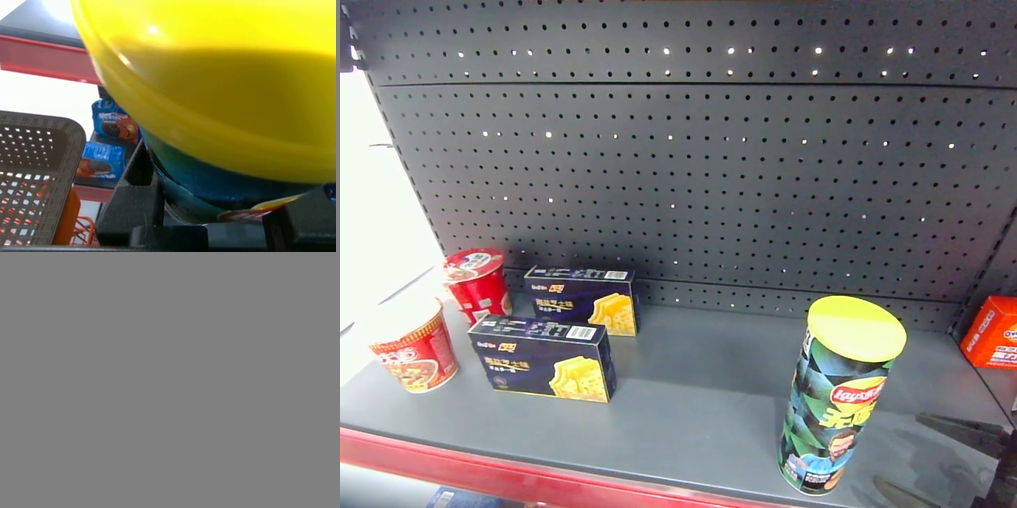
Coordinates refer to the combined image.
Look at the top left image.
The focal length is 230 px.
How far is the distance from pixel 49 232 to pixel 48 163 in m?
0.10

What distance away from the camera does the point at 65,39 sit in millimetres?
269

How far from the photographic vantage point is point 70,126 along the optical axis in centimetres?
27.2

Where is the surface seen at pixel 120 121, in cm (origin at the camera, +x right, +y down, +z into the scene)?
(-11.6, -0.9, 59.9)

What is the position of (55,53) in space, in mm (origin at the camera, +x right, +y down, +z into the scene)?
(-122, -80, 267)

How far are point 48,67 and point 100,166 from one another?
29.8cm

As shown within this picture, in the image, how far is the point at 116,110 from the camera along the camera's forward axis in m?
0.60

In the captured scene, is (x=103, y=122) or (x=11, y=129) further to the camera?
(x=103, y=122)

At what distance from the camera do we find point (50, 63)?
272 mm

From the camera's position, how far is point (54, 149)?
0.28m

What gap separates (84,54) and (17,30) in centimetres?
7.4

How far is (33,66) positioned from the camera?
0.27m

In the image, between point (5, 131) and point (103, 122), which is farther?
point (103, 122)

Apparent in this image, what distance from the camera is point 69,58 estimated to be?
268 mm

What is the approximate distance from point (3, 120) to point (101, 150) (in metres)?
0.27

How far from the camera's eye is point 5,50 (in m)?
0.27
